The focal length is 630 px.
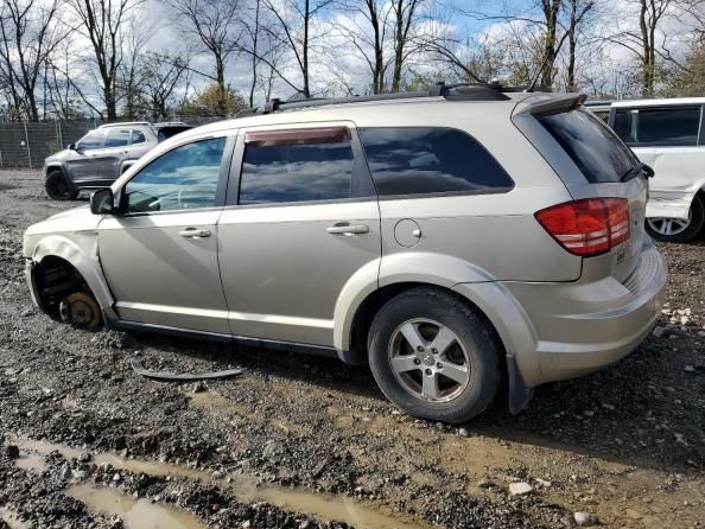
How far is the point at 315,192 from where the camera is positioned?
3.76m

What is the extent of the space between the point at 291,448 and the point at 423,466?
0.71 m

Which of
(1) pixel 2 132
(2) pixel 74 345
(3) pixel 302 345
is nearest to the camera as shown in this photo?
(3) pixel 302 345

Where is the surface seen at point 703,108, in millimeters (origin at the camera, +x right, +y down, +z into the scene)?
(4377, -1948, 7901)

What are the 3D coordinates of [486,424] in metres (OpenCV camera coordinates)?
(0.75, 0.90, 3.60)

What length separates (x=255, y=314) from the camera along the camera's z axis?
4050 millimetres

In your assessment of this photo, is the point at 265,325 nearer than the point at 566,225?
No

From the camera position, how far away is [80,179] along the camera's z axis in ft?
49.7

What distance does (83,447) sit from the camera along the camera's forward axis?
3.53 meters

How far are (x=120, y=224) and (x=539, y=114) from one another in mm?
2980

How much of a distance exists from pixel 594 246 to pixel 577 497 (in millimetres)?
1171

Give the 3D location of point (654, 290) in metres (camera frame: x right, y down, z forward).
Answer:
(1.70, 0.14, 3.57)

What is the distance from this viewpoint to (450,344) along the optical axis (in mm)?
3396

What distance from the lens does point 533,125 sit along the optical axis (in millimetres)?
3262

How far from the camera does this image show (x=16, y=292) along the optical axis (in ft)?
21.8

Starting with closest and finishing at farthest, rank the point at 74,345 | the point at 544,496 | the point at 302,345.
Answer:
the point at 544,496
the point at 302,345
the point at 74,345

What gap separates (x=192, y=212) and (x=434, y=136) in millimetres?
1748

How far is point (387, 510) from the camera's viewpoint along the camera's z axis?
2.88 metres

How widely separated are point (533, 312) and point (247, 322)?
1.84 meters

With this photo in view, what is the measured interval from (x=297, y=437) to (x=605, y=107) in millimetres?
7192

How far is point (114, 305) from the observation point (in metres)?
4.77

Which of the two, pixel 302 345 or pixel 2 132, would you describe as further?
pixel 2 132

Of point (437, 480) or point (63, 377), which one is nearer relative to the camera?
point (437, 480)
